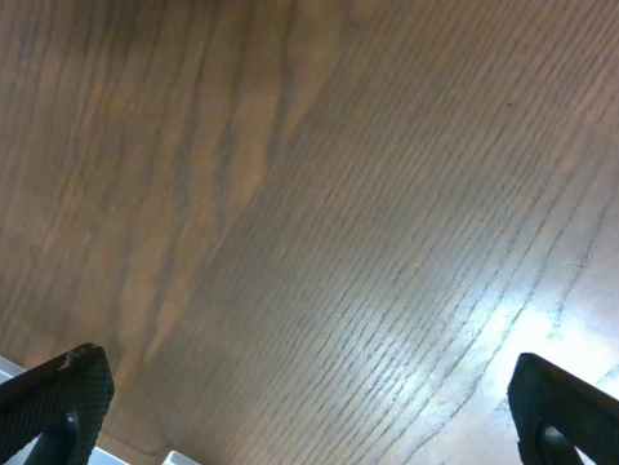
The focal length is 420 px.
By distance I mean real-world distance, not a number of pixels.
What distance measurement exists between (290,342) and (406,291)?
2.77 inches

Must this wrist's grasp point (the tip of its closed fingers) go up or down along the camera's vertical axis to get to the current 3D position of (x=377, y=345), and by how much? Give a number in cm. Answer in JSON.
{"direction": "down", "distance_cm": 2.7}

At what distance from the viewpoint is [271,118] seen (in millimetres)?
205

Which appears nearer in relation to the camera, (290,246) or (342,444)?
(290,246)

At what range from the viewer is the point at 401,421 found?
240mm

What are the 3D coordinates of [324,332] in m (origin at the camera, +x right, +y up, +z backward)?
(0.008, -0.055, -0.231)

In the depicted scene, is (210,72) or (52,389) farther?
(210,72)

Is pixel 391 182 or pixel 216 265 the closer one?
pixel 391 182

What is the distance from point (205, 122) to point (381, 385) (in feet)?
0.560

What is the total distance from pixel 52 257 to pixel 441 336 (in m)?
0.222

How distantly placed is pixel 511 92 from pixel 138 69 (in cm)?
17.8

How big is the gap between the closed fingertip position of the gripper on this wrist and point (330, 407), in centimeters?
16.3

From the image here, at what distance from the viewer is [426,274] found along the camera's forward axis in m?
0.217

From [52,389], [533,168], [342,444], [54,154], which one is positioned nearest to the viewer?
[52,389]

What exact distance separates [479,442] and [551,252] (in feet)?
0.382

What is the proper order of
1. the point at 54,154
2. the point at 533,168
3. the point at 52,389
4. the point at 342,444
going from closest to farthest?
the point at 52,389 < the point at 533,168 < the point at 54,154 < the point at 342,444

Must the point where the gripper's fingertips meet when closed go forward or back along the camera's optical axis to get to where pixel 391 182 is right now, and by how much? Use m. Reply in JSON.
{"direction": "forward", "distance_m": 0.112}

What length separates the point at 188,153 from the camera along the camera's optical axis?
213 millimetres

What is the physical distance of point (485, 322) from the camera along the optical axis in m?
0.221

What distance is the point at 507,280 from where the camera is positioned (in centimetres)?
21.4

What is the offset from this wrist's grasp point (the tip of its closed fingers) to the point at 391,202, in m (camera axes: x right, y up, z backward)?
(0.042, 0.050, -0.114)

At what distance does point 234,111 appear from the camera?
0.675ft

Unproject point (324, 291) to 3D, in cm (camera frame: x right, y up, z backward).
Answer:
(0.8, -3.1, -22.5)

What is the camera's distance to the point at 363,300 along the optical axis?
0.224m

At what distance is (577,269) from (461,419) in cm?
10.3

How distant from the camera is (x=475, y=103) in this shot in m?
0.194

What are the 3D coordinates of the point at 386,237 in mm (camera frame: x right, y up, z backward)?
(39, -2, -214)
